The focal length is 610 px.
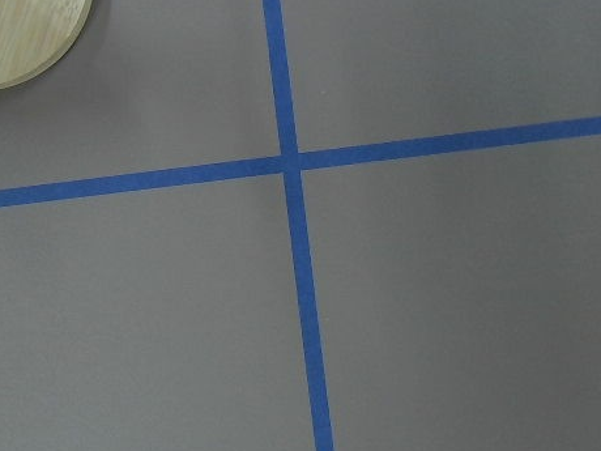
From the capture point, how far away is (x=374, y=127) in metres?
0.347

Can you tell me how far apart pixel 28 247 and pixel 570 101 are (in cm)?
31.7

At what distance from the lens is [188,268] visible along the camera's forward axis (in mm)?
340

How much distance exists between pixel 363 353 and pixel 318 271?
2.05 inches

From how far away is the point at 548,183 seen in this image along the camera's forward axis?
346 millimetres

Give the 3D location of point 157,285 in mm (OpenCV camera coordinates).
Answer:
(-81, 34, 339)

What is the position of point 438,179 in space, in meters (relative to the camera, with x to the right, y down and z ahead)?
(0.077, -0.025, 0.346)

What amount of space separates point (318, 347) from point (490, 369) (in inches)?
3.76

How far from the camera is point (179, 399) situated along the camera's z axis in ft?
1.100

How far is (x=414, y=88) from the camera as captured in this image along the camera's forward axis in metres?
0.349

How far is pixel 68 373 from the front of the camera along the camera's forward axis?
0.335 m

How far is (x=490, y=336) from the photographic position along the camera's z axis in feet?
1.116

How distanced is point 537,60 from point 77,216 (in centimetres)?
27.4

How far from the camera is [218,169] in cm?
34.4

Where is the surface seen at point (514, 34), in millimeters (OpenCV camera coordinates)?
(120, -107, 352)

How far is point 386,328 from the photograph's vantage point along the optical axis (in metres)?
0.340

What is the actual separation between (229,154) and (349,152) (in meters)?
0.068

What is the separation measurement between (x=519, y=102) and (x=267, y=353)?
199 millimetres
